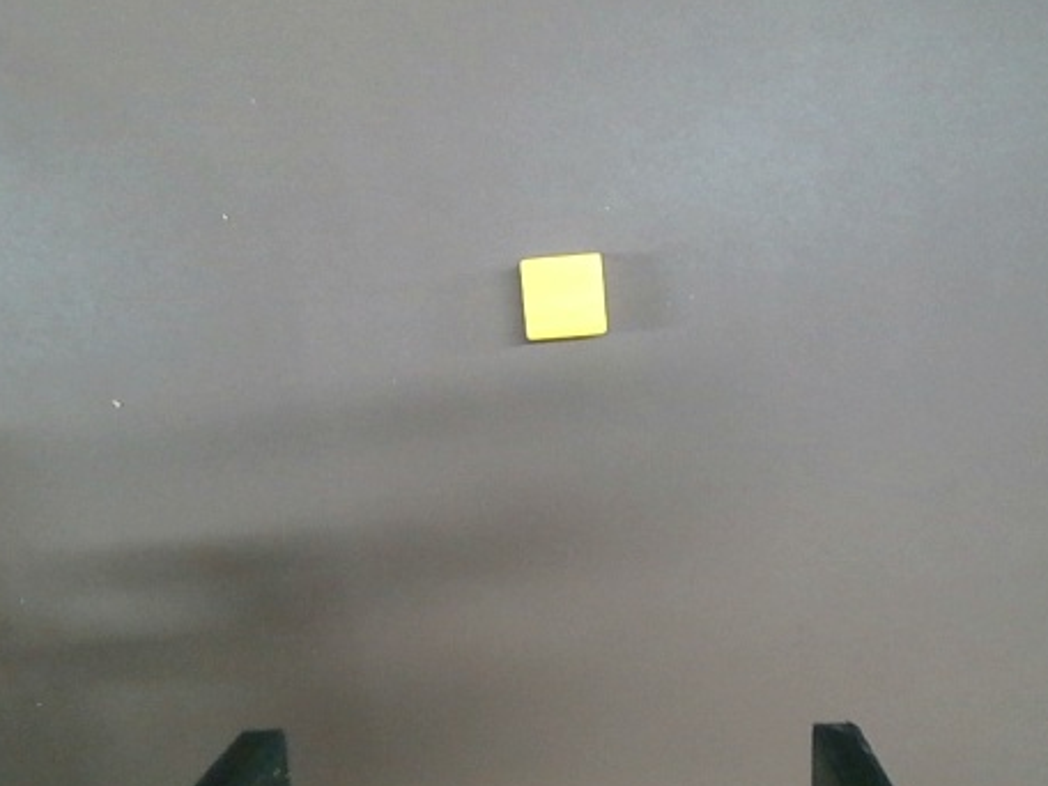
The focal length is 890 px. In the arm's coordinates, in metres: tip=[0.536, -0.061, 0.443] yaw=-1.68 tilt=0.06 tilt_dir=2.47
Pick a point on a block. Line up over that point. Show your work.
Block: at (564, 297)
Going straight down, the gripper lands at: (607, 396)
Offset right in the image ≈ -0.026 m
Offset up in the image ≈ 0.069 m
Image right, in the arm's axes = (cos(yaw), sin(yaw)) = (cos(-1.68), sin(-1.68)) = (-0.109, -0.994)
Image up, in the arm's axes = (-sin(yaw), cos(yaw)) = (0.994, -0.109)
Move = offset right × image right + offset up × image up = -0.026 × (-0.109, -0.994) + 0.069 × (0.994, -0.109) = (0.071, 0.018) m
Target = tip + move = (0.536, -0.061) + (0.071, 0.018) = (0.607, -0.043) m
Distance to move = √(0.071² + 0.018²) = 0.073 m
Lined up before moving (within 0.02 m)? 0.073 ≥ 0.02, so no
